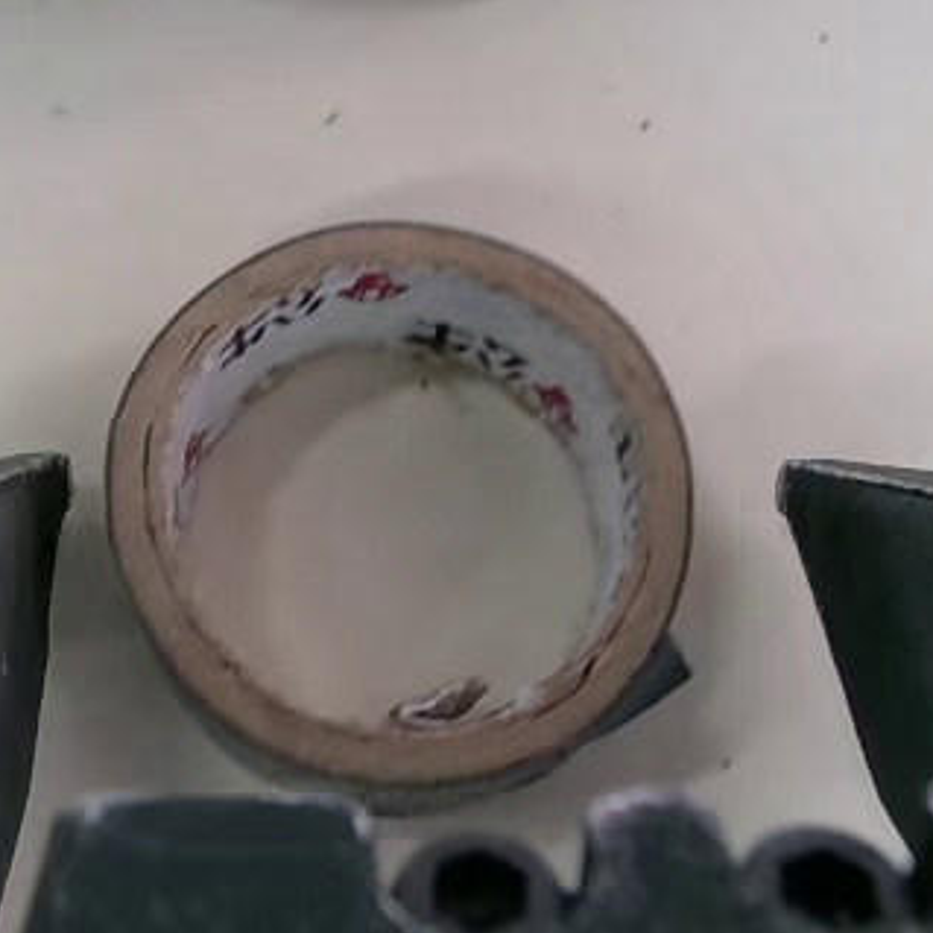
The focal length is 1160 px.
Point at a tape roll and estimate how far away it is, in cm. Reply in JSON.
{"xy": [396, 288], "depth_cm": 10.9}
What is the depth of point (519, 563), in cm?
10.9
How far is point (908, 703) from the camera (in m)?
0.085
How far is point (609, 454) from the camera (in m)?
0.105
